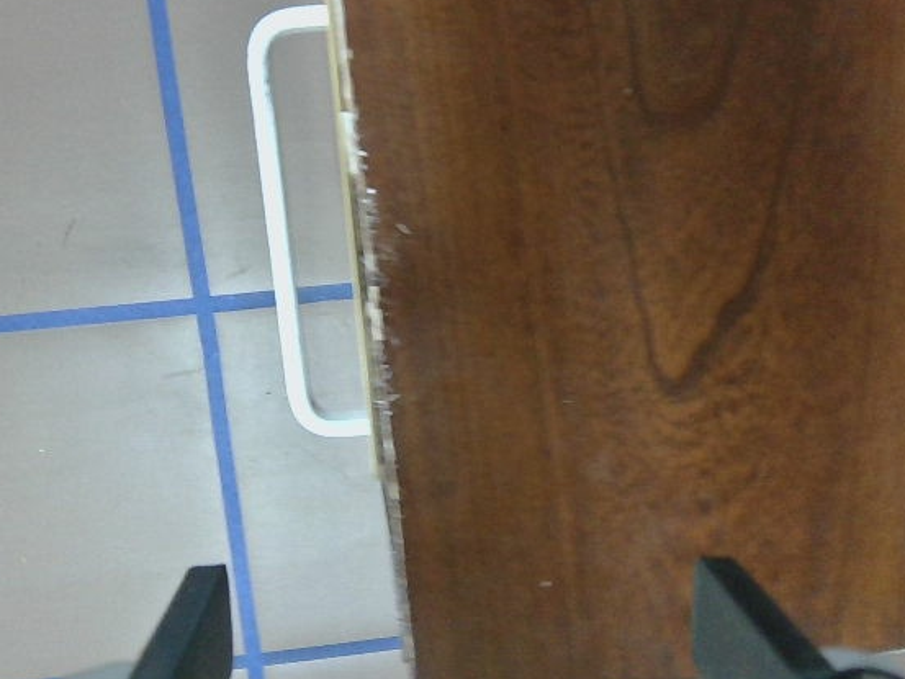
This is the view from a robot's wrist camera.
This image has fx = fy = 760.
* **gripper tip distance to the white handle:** 35 cm
